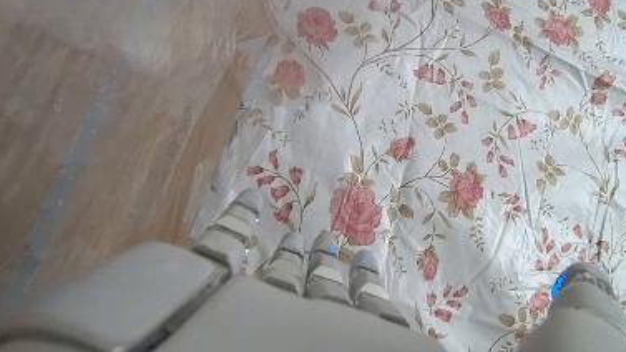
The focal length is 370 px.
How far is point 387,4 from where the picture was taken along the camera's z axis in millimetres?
610

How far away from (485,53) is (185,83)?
19.12 inches

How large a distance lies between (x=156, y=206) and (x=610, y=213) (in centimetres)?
67.8

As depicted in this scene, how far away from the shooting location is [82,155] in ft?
0.847

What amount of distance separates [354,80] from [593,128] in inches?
17.10

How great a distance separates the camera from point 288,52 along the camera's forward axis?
58.8 cm

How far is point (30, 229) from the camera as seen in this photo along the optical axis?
236mm

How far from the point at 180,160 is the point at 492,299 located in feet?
1.500

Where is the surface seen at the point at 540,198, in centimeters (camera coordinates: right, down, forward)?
(37.6, 3.3, 55.5)

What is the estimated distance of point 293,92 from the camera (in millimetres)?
572

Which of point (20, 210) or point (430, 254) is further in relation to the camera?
point (430, 254)

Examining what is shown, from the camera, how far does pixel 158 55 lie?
1.006 ft

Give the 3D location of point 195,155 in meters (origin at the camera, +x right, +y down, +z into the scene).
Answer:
(-0.124, -0.019, 0.437)

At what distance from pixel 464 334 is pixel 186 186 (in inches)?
16.69

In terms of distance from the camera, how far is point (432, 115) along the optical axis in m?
0.587

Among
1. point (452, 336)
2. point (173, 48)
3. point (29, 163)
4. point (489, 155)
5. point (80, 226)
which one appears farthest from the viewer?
point (489, 155)

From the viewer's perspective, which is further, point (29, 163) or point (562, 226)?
point (562, 226)

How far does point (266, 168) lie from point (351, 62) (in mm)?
202

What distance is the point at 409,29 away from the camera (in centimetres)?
60.3

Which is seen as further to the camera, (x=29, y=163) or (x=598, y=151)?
(x=598, y=151)

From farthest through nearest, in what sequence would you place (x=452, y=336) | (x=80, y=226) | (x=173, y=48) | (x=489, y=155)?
(x=489, y=155) → (x=452, y=336) → (x=173, y=48) → (x=80, y=226)

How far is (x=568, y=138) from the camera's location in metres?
0.585

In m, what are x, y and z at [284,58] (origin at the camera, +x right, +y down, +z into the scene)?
(-0.036, -0.160, 0.585)
